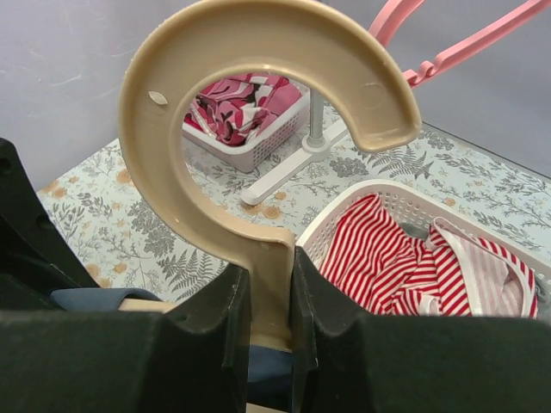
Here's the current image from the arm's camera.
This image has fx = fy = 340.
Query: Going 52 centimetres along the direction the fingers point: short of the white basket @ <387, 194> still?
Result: No.
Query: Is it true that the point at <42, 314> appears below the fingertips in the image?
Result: Yes.
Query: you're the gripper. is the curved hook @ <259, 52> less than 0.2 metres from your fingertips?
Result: Yes.
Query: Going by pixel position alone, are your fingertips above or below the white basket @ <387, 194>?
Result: In the frame, the fingertips are below the white basket @ <387, 194>.
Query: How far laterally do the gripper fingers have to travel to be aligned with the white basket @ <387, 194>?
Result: That's 173 millimetres right.
